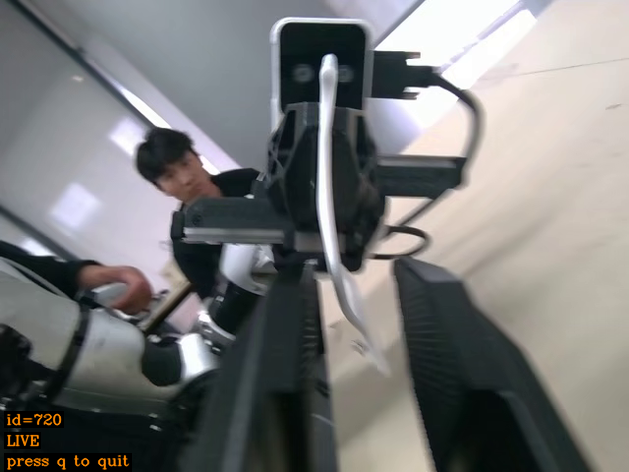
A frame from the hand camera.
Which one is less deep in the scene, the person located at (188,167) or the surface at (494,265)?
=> The surface at (494,265)
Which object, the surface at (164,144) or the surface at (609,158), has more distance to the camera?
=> The surface at (164,144)
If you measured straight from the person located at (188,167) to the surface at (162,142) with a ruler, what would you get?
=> 3.7 inches
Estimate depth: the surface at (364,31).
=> 6.7 inches
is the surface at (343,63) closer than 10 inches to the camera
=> Yes
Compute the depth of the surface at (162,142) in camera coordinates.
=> 41.5 inches
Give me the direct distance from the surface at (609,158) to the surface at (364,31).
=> 8.9 inches
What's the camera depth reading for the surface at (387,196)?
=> 6.8 inches
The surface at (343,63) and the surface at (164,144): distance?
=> 38.8 inches
